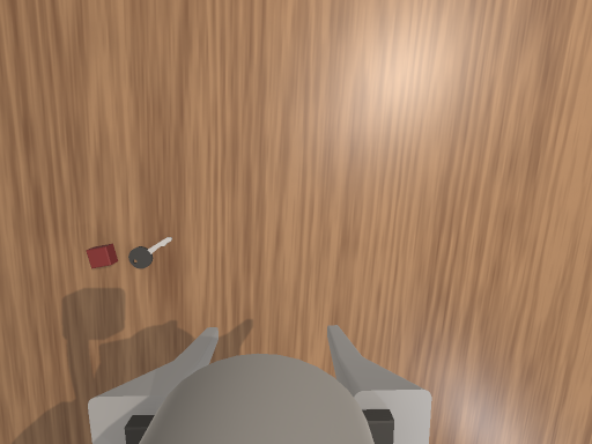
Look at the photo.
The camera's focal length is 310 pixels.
Prompt: Say the depth of the block seen at column 102, row 256.
Response: 281 mm

Prompt: How far apart, point to point, are the spot at column 168, row 171 and the block seen at column 102, row 256?
Response: 98 mm

Prompt: What depth would a depth sensor at the camera report for the key seen at column 145, row 254?
Response: 294 mm

Prompt: From where the camera sits, does the spot at column 128, row 35 lie nearer than the spot at column 42, row 331?
Response: yes

Prompt: depth of the spot at column 14, row 112
Response: 270 mm

Prompt: What's the camera's distance to the spot at column 103, row 189?
Response: 284 mm

